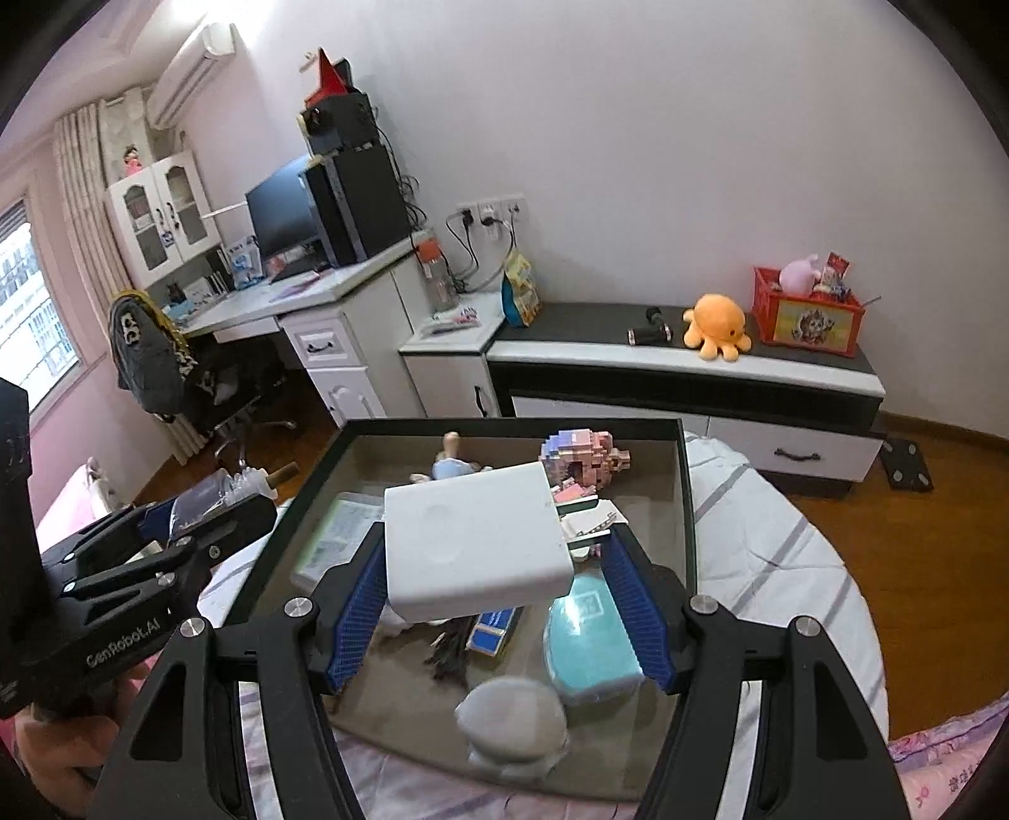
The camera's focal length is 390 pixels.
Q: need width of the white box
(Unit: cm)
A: about 4.7 cm
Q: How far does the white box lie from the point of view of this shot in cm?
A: about 10.0 cm
